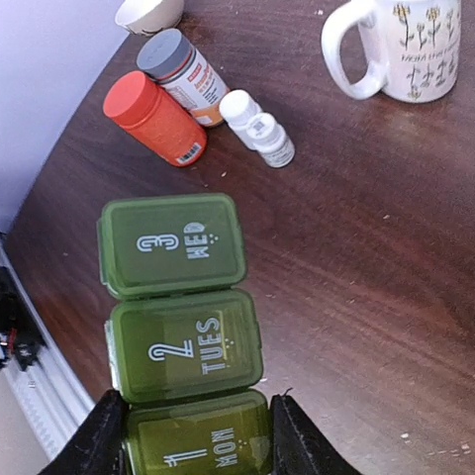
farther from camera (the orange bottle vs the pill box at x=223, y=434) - the orange bottle
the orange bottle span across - 51 millimeters
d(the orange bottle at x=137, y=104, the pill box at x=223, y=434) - 259 millimeters
